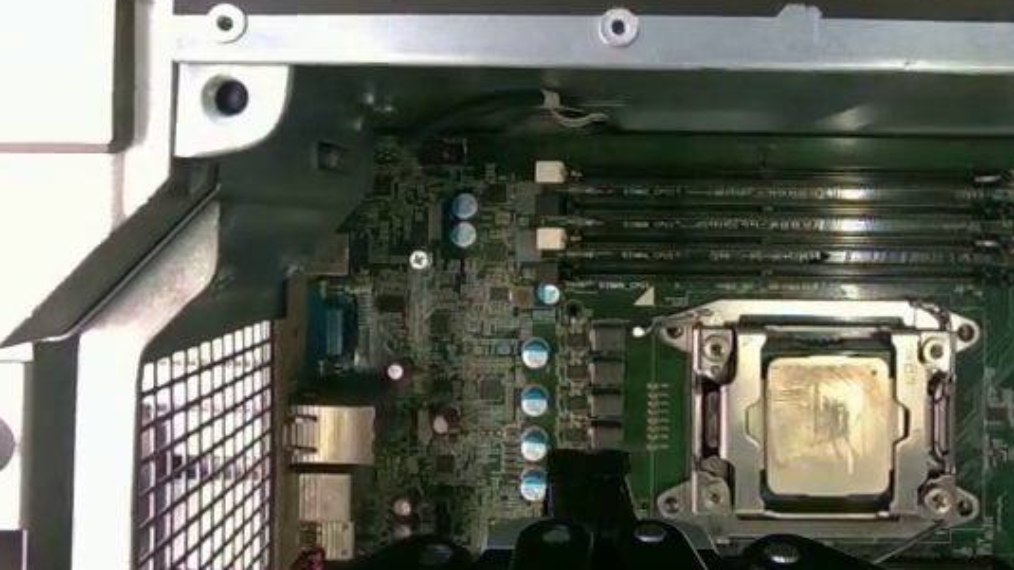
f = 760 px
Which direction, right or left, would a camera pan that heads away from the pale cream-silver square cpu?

left

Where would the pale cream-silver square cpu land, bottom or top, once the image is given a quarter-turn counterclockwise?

top

